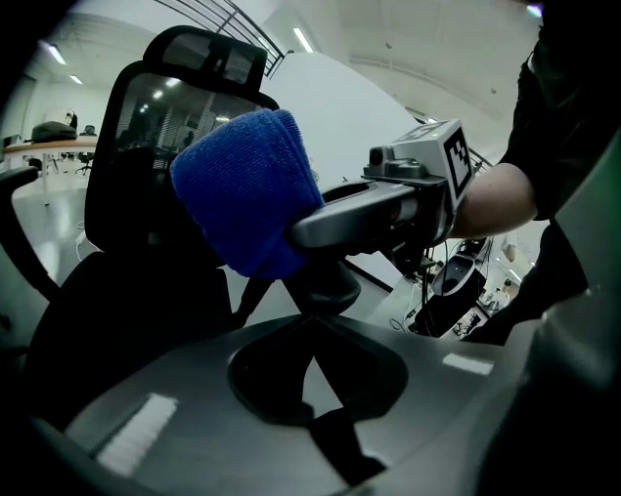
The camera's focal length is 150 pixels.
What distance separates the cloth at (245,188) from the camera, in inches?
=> Approximately 3.7 inches.
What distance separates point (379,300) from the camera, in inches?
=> Approximately 70.2 inches.
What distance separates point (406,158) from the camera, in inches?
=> Approximately 4.7 inches.
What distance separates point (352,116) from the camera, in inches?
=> Approximately 67.8 inches.
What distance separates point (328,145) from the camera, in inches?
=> Approximately 77.6 inches.
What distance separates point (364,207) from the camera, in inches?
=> Approximately 4.1 inches.
